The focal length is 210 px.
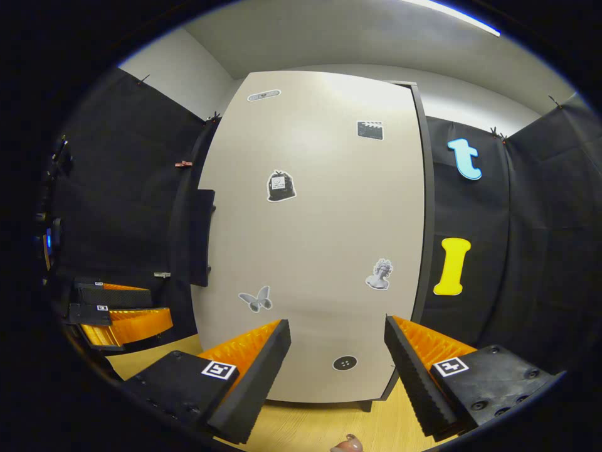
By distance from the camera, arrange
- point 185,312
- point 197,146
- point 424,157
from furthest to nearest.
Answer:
point 197,146 > point 185,312 > point 424,157

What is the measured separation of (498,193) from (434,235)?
1.571 feet

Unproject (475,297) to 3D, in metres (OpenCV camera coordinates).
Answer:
(0.798, 0.384, 0.621)

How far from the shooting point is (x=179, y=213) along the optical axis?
3.000ft

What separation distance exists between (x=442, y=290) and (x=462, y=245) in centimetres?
25.2

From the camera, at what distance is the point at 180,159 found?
94.3cm

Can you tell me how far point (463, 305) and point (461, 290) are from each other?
0.090 metres

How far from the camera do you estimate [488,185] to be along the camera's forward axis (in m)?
0.650

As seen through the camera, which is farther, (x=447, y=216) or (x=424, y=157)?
(x=447, y=216)

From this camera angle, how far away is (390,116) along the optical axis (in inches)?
10.50

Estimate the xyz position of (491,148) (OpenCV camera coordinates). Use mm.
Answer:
(1022, -513, 648)

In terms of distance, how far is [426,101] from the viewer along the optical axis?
0.891m

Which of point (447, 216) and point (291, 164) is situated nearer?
point (291, 164)

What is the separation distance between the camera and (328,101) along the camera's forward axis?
28.4 cm

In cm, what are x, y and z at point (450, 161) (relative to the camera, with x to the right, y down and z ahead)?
(70.1, -36.5, 72.4)

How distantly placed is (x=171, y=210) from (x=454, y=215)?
1.384 m

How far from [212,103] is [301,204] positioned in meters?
1.466

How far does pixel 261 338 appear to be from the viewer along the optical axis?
0.115 m

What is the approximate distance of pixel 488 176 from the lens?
652 millimetres

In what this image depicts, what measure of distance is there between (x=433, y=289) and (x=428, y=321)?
187 millimetres

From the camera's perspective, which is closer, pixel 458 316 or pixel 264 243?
pixel 264 243

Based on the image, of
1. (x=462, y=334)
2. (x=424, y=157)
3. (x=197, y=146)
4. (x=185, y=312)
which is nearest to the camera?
(x=424, y=157)

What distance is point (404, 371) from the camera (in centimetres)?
7.4
